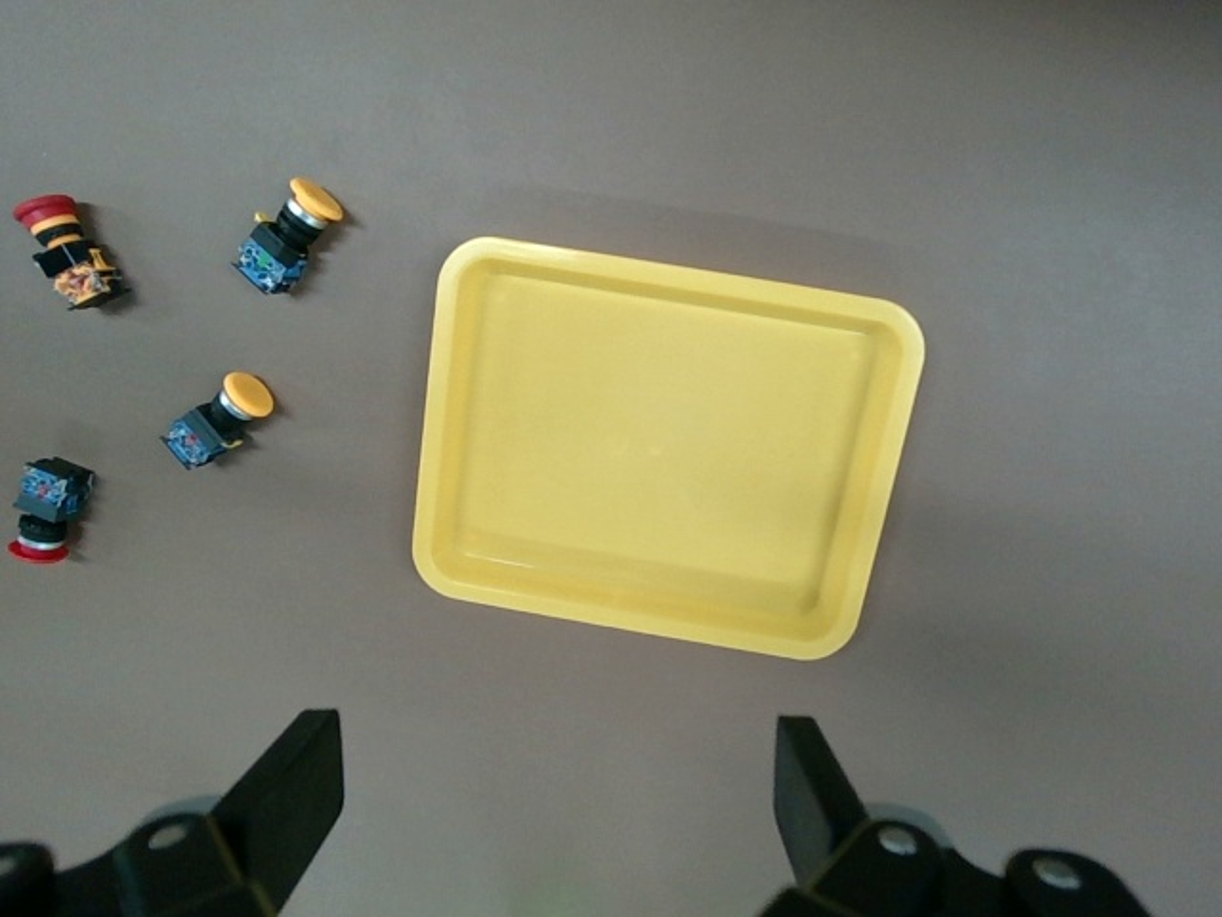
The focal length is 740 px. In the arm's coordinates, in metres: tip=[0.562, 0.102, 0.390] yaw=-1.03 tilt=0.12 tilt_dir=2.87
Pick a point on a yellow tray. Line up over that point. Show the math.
Yellow tray: at (669, 449)
Going straight down, the gripper lands at: (641, 438)
Gap right in the image ≈ 0.020 m
Gap up in the image ≈ -0.009 m
Image right, in the arm's axes = (cos(yaw), sin(yaw)) = (cos(-1.03), sin(-1.03)) = (0.515, -0.857)
Image up, in the arm's axes = (-sin(yaw), cos(yaw)) = (0.857, 0.515)
Move = gap right * image right + gap up * image up = 0.020 * (0.515, -0.857) + (-0.009) * (0.857, 0.515) = (0.003, -0.022) m
Target = tip + move = (0.562, 0.102) + (0.003, -0.022) = (0.565, 0.080) m
Length of the move = sqrt(0.003^2 + (-0.022)^2) = 0.022 m
Lined up before moving (within 0.02 m)? 0.022 >= 0.02, so no
